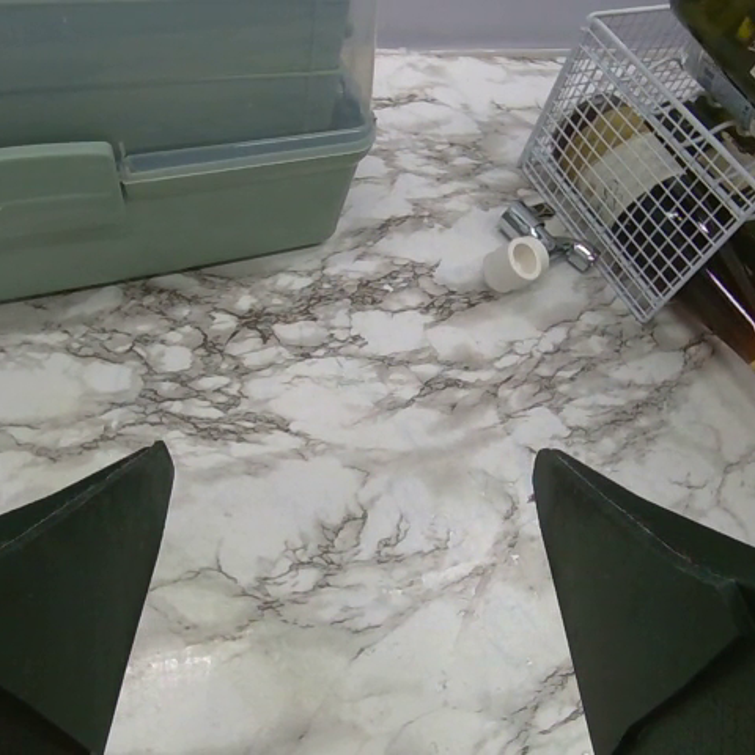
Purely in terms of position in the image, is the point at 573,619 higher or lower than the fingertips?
Lower
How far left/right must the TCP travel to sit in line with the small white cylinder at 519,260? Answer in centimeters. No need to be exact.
right: 12
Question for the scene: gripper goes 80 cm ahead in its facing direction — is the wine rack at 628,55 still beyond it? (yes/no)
No
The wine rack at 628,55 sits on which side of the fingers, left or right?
right
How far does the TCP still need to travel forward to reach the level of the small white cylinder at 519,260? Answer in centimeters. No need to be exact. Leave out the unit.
30
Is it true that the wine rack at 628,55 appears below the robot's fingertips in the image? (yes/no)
No
